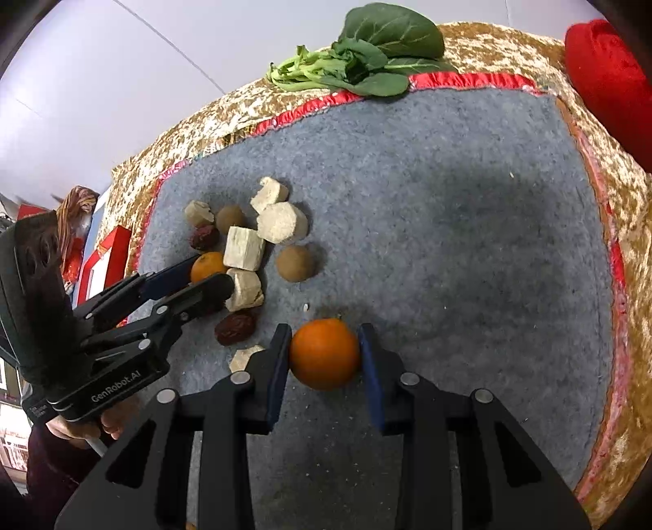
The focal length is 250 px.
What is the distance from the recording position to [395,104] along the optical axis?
129mm

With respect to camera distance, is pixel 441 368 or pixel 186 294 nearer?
pixel 441 368

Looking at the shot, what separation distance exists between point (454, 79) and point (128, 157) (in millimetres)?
606

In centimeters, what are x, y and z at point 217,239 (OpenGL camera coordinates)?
(-8.2, 2.4, -18.3)

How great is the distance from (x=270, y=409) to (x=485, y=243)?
11.2 centimetres

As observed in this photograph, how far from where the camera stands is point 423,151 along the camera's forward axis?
0.394ft

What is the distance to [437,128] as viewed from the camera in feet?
0.38

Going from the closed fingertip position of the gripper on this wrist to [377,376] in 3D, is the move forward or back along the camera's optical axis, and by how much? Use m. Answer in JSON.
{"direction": "back", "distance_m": 0.050}

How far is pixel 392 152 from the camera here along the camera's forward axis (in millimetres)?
129

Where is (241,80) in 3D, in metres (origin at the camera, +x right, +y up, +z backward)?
(-0.108, 0.251, -0.252)

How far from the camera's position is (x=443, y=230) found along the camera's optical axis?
111 millimetres

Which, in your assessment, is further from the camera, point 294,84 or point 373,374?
point 294,84

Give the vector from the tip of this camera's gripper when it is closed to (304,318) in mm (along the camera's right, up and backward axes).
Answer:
(-11, 10, -7)

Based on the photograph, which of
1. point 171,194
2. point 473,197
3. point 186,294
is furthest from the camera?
point 171,194

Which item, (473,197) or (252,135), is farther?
(252,135)

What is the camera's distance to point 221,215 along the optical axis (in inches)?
6.37

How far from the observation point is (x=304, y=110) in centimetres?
16.6

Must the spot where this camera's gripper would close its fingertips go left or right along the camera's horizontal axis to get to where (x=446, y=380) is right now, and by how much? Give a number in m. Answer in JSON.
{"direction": "right", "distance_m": 0.055}

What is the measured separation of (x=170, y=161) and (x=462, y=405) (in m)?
0.38

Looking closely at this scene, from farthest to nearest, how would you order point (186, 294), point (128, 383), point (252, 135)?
point (252, 135), point (186, 294), point (128, 383)

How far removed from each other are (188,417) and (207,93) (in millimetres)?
386

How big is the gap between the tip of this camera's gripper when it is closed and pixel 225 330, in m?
0.06

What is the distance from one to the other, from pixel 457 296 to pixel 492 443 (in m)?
0.07

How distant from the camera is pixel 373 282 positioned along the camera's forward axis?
0.12 meters

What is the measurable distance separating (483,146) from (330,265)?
11.0cm

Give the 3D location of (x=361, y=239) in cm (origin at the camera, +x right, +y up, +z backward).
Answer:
(2.0, 1.6, -13.1)

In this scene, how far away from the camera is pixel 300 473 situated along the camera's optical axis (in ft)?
0.35
